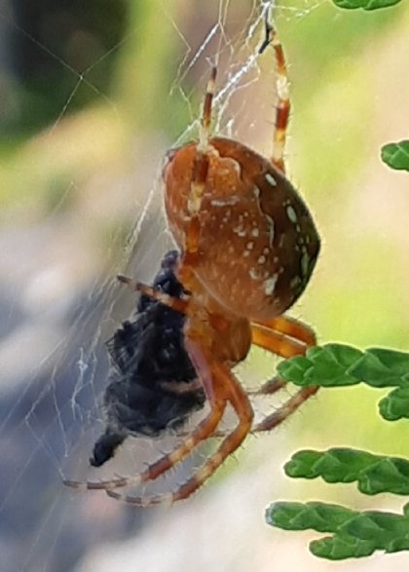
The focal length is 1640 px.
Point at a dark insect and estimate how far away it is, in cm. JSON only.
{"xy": [148, 371], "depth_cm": 9.4}
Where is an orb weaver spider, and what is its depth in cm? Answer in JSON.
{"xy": [229, 281], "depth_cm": 9.4}
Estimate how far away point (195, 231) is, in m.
0.09
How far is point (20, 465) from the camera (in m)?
0.13
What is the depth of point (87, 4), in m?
0.13
